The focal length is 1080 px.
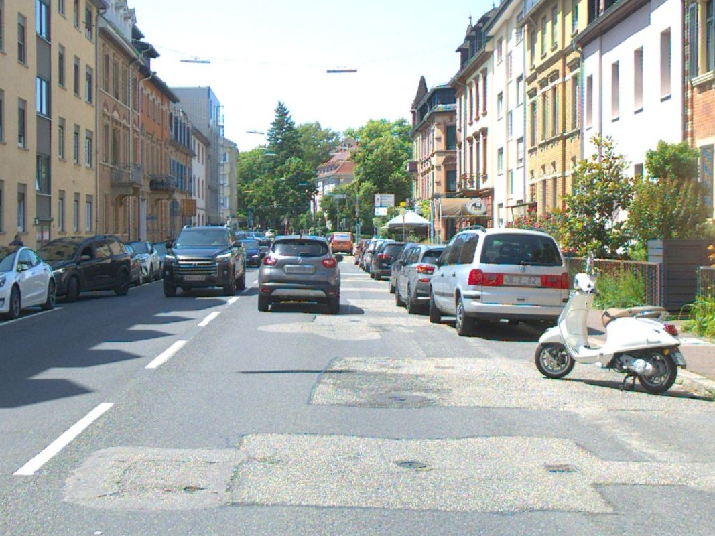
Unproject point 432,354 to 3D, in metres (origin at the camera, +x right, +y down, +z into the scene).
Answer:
(1.04, 1.15, 15.18)

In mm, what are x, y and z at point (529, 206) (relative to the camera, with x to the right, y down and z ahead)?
(7495, -2548, 47460)

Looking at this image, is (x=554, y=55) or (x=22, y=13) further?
(x=554, y=55)

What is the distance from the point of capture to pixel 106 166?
51.5 m

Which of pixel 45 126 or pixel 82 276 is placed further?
pixel 45 126

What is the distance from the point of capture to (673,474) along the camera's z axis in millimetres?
7461

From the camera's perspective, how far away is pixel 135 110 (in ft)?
199

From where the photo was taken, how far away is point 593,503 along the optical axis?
6574mm

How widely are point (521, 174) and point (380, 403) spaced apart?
132 ft

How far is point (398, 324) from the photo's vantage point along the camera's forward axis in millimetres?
20171

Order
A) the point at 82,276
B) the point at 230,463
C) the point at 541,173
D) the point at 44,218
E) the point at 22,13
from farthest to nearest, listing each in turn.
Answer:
the point at 541,173
the point at 44,218
the point at 22,13
the point at 82,276
the point at 230,463

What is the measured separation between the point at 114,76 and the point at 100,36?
4941 millimetres

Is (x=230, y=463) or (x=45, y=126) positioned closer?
(x=230, y=463)

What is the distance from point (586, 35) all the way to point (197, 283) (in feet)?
50.6

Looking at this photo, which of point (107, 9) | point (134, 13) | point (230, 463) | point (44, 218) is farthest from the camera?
point (134, 13)

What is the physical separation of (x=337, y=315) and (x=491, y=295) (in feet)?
19.1

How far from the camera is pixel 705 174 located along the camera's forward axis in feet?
83.1

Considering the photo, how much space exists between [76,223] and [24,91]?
10218 millimetres

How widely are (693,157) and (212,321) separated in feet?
35.4

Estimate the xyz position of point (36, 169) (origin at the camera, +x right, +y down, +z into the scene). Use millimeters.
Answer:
(-11604, -3380, 38570)

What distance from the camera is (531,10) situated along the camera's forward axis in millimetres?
43682

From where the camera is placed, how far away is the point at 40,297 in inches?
923

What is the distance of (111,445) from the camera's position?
26.4 feet
